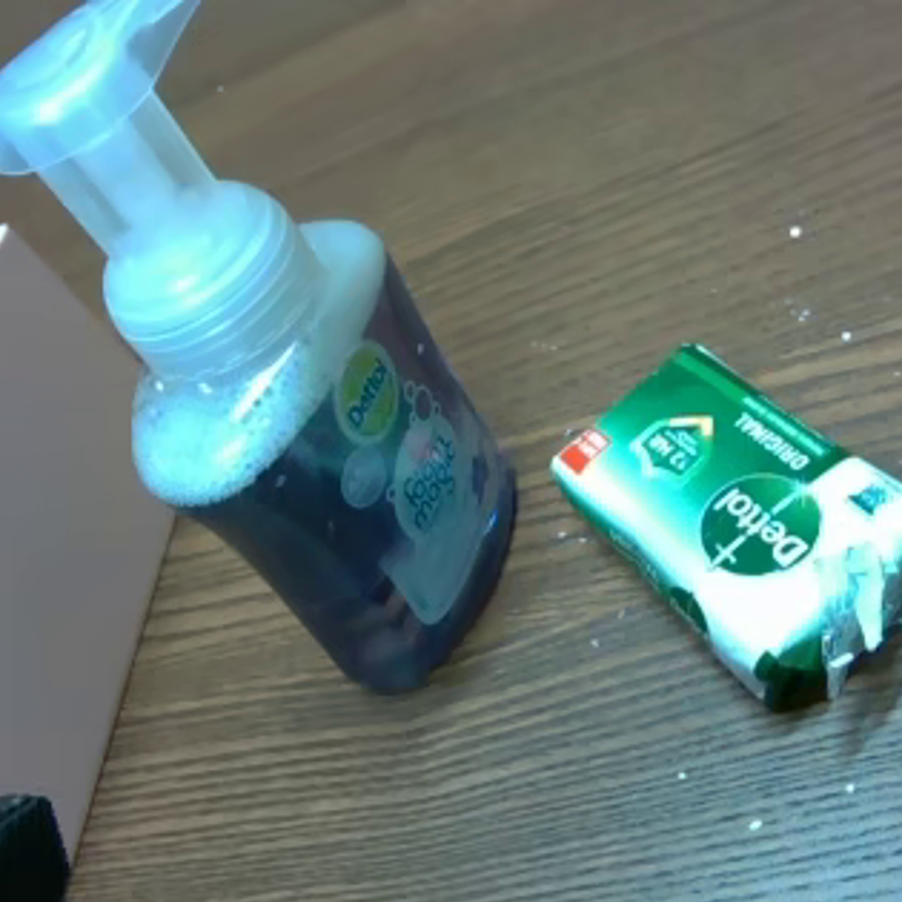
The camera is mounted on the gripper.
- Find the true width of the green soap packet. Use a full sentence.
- The width across the green soap packet works out to 2.1 inches.
